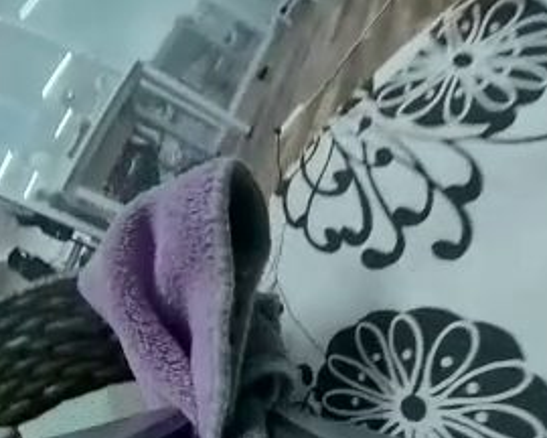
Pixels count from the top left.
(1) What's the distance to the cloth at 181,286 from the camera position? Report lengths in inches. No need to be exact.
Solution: 4
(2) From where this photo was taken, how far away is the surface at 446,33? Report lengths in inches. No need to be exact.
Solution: 4
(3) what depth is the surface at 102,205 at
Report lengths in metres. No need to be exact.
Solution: 1.31
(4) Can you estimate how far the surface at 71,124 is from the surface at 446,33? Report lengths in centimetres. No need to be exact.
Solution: 233
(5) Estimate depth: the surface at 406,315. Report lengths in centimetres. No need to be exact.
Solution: 9
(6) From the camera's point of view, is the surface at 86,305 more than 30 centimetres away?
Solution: no
